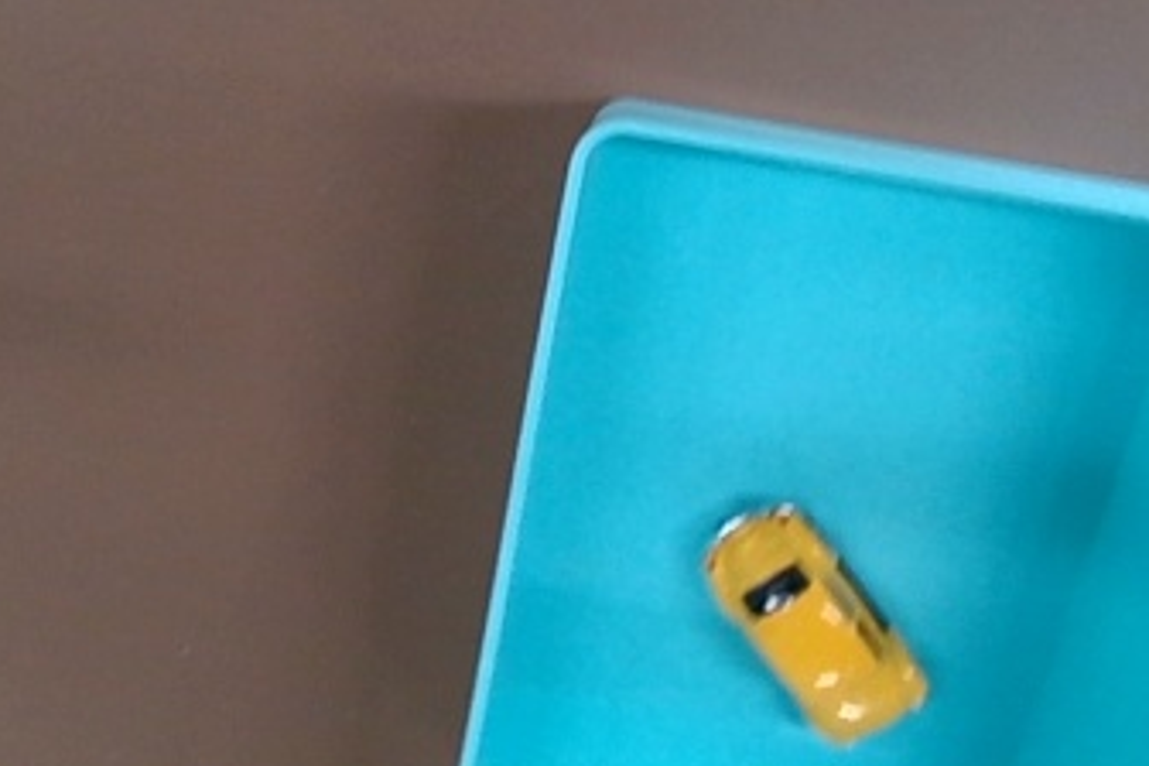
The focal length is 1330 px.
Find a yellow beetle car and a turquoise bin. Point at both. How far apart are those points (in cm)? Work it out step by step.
Yellow beetle car: at (788, 596), depth: about 49.2 cm
Turquoise bin: at (1061, 401), depth: about 49.6 cm
Gap across the image: about 12.7 cm
Depth gap = 49.6 - 49.2 = 0.4 cm
Distance = sqrt(gap across the image^2 + depth gap^2) = sqrt(12.7^2 + 0.4^2) = 12.7 cm
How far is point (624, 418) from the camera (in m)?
0.510
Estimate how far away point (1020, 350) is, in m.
0.491
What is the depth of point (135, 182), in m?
0.488
